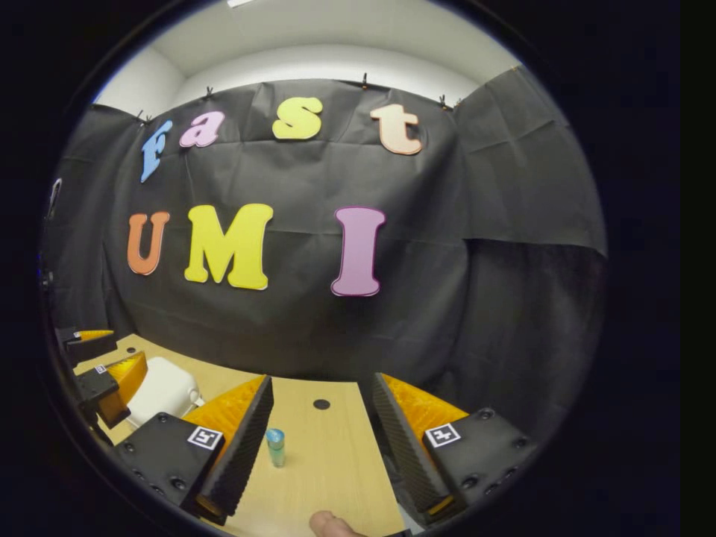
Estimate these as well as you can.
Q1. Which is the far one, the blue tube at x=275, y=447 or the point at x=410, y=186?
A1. The point at x=410, y=186.

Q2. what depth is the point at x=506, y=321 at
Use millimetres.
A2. Approximately 700 mm.

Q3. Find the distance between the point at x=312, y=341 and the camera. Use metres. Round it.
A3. Approximately 0.79 m.

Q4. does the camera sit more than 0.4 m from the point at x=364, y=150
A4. Yes.

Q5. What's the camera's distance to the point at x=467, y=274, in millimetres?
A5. Approximately 844 mm.

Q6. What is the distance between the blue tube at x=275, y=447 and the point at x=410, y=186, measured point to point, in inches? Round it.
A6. Approximately 35 in.

